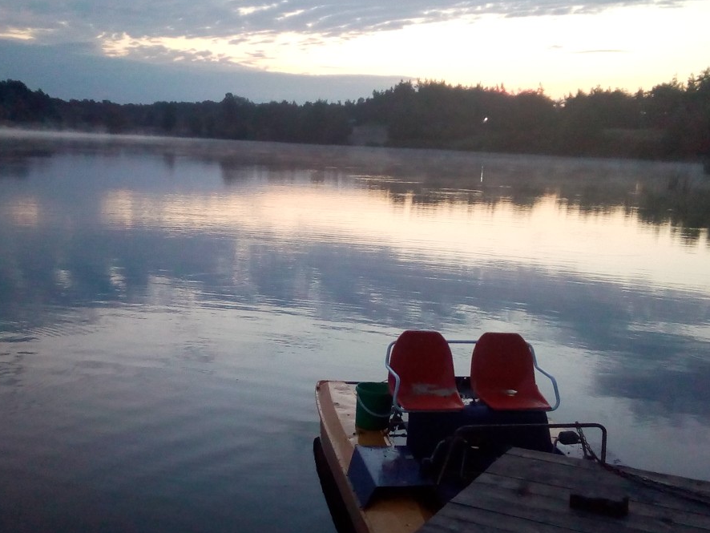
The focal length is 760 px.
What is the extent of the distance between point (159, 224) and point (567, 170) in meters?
59.1

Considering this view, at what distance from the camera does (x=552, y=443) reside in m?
5.98

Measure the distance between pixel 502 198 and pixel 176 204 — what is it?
626 inches

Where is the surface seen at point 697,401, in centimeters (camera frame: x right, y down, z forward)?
(391, 155, 879)

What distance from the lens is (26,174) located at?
33782 millimetres

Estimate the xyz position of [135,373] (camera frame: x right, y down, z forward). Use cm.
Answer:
(-241, 117, 824)

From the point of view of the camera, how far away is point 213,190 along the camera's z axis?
1242 inches

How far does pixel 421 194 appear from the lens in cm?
3411

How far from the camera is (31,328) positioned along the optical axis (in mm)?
9659

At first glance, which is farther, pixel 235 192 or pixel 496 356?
pixel 235 192

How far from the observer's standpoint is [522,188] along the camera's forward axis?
42.6 meters

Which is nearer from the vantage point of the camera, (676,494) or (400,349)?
(676,494)

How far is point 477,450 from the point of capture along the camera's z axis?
5.50 meters

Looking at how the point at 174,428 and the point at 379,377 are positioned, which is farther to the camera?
the point at 379,377

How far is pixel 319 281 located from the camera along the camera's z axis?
44.9 feet

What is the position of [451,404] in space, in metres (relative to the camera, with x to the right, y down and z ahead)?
(0.72, 1.03, 5.67)

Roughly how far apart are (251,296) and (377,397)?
640 centimetres

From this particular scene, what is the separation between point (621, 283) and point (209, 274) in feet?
27.1

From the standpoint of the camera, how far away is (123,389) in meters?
7.71

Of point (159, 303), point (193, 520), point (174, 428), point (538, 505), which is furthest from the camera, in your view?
point (159, 303)

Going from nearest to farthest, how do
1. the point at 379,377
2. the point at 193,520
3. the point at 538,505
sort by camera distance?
the point at 538,505, the point at 193,520, the point at 379,377

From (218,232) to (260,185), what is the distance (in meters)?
16.5

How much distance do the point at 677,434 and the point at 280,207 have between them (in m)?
19.2
